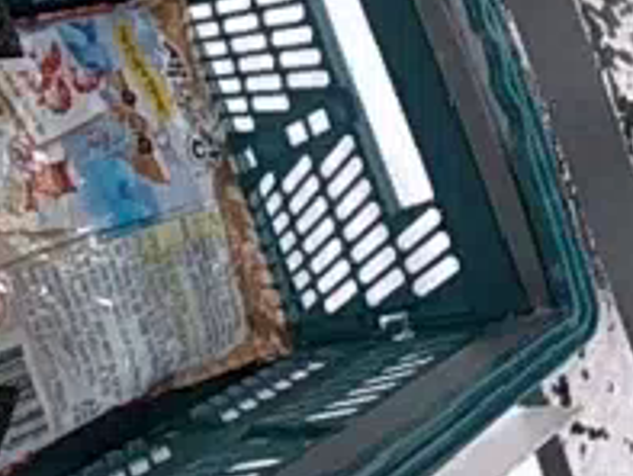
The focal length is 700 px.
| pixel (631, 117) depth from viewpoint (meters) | 2.133 |
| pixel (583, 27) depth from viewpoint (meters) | 2.069 |
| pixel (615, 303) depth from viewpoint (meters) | 1.886 |
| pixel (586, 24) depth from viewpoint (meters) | 2.080 |
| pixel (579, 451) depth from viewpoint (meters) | 1.680 |
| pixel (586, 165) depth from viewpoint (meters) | 1.934 |
